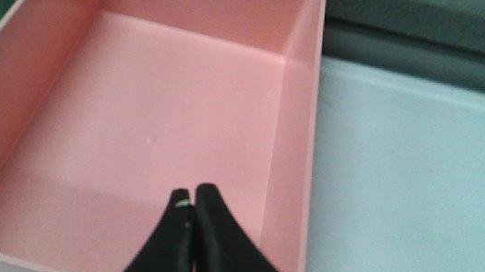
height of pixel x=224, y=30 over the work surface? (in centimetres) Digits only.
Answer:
2.0
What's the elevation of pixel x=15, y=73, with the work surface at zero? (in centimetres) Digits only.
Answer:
6.1
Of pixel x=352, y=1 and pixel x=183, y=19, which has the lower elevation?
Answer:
pixel x=183, y=19
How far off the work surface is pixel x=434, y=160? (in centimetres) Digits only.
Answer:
0.0
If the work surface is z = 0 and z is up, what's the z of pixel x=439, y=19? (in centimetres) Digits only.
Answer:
8.3
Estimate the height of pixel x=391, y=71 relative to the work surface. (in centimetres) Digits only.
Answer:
0.0
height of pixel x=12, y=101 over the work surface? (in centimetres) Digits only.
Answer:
4.2
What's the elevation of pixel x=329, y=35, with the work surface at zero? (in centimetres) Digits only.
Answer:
2.7
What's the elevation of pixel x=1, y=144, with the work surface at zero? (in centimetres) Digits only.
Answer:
2.1
